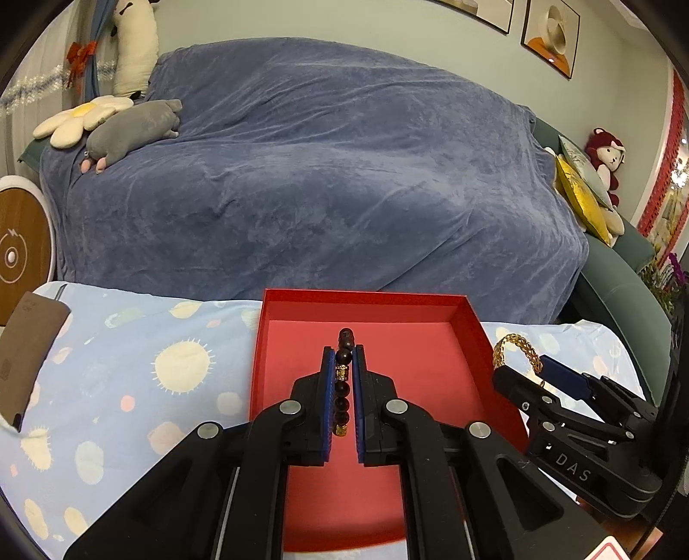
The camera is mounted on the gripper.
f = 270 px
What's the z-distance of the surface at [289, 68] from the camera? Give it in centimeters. Approx. 79.5 cm
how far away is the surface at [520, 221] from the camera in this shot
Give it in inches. Approx. 29.4 in
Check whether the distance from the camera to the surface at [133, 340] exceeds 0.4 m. Nope
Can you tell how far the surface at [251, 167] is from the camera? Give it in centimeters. Approx. 64.3 cm
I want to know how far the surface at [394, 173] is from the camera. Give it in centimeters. Approx. 73.4 cm
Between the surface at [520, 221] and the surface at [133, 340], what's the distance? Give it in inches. Approx. 40.4 in
